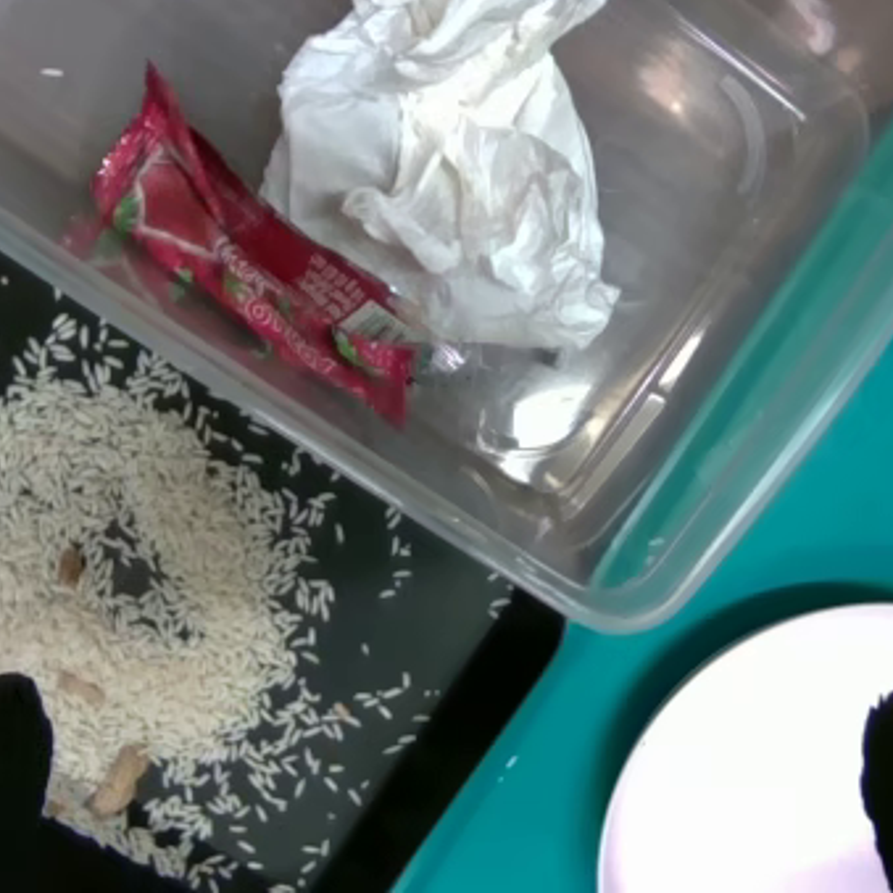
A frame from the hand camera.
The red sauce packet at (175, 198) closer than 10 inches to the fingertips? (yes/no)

yes

